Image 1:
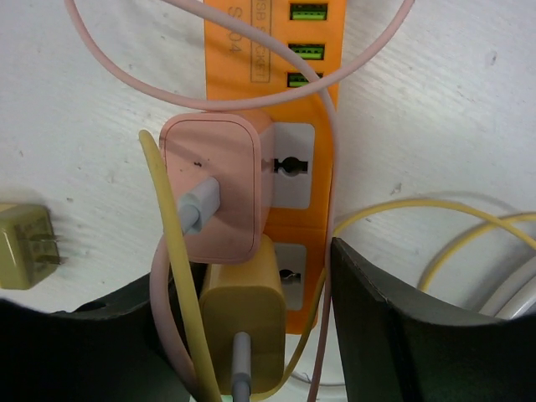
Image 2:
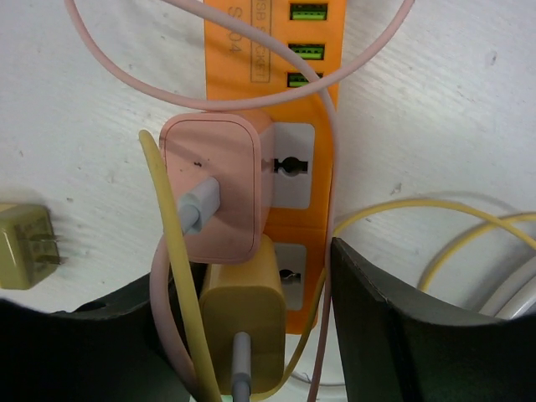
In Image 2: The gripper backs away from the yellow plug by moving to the right.
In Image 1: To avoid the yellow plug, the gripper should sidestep right.
